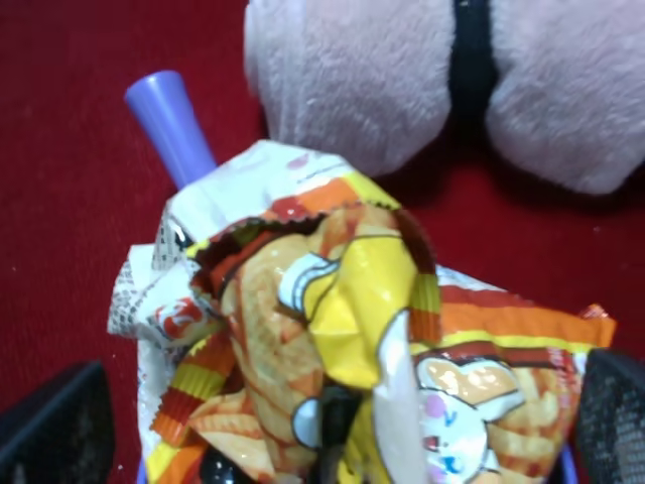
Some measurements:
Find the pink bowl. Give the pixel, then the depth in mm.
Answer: can't see any pink bowl
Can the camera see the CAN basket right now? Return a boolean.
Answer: false
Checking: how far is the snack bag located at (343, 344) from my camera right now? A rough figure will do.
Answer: about 111 millimeters
